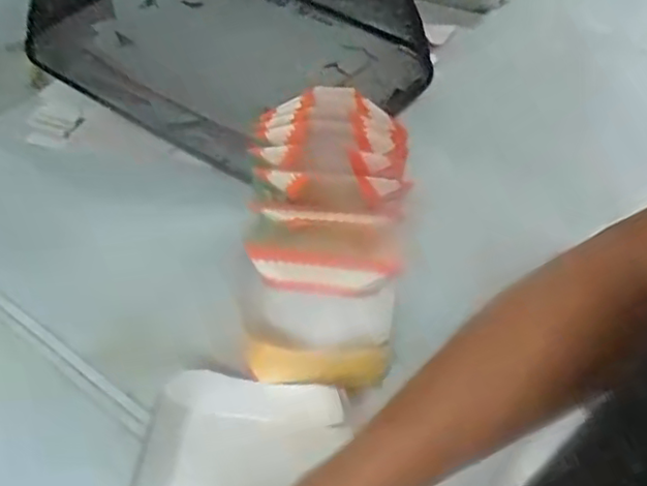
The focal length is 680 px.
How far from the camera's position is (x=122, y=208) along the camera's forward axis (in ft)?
2.298

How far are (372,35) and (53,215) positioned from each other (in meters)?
0.467

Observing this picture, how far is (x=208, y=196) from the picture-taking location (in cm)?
70.5

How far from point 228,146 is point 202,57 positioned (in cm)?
28.9

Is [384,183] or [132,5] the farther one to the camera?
[132,5]

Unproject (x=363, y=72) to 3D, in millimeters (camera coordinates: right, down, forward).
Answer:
(48, -205, 824)

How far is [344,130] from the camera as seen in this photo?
43.9 cm

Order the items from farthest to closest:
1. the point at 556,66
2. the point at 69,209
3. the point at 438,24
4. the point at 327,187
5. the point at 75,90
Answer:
the point at 556,66 → the point at 438,24 → the point at 75,90 → the point at 69,209 → the point at 327,187

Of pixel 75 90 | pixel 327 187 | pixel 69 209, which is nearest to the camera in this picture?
pixel 327 187

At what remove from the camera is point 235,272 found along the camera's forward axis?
0.703 meters

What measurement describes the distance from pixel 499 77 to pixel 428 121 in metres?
0.154

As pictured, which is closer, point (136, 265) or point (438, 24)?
point (136, 265)

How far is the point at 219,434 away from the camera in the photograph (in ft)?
1.829

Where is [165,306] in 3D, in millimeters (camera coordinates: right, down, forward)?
(-165, 67, 718)

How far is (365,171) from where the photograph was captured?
1.439ft

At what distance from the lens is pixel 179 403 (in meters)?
0.536

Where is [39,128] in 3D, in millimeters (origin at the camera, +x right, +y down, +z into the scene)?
(-302, -122, 729)

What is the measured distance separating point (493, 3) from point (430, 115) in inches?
8.08

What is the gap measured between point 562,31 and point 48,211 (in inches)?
29.00

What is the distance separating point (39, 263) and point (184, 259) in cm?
14.4

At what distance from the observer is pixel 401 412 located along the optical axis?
0.370 meters

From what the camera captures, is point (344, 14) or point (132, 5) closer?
point (132, 5)

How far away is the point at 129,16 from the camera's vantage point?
791 mm
